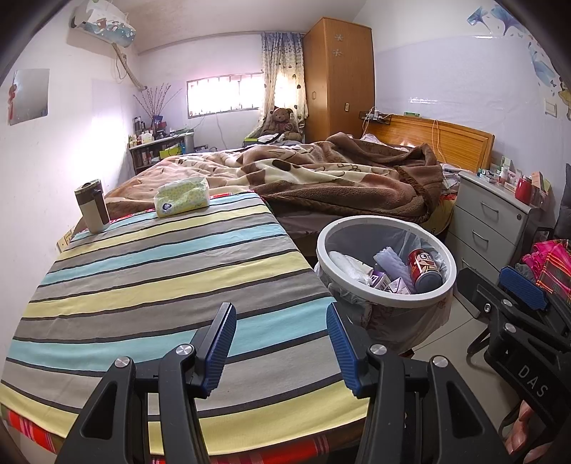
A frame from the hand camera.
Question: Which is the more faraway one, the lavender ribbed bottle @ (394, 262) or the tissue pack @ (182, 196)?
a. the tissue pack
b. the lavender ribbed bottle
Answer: a.

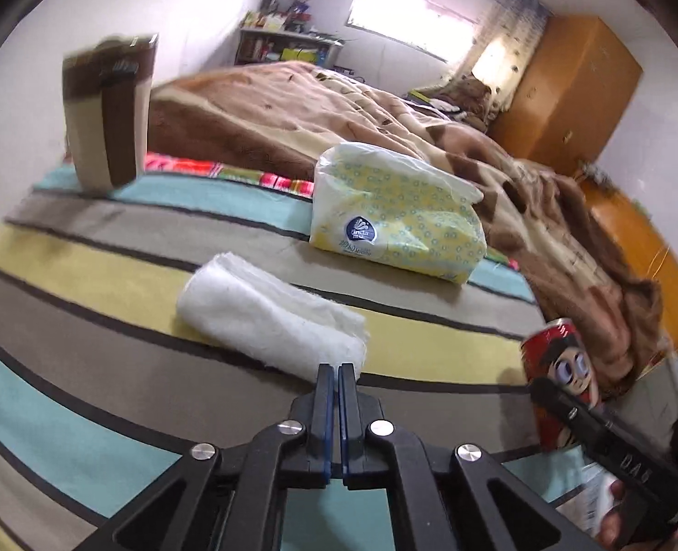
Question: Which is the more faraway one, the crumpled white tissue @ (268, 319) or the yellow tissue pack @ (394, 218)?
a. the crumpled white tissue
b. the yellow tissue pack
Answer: b.

